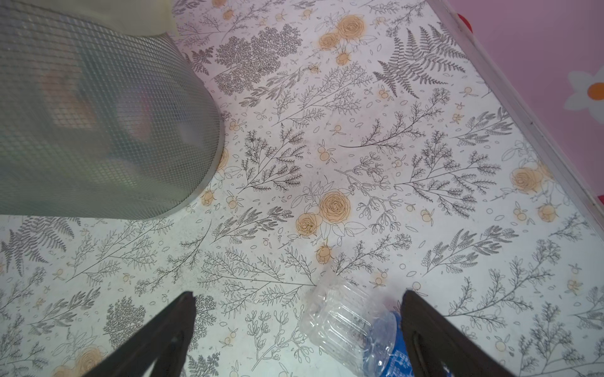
measured depth of the surface at (338, 163): 11.2 inches
distance camera to the surface at (191, 255): 11.1 inches
the surface at (88, 68) depth estimate: 5.2 inches
the surface at (466, 204) camera range: 9.9 inches
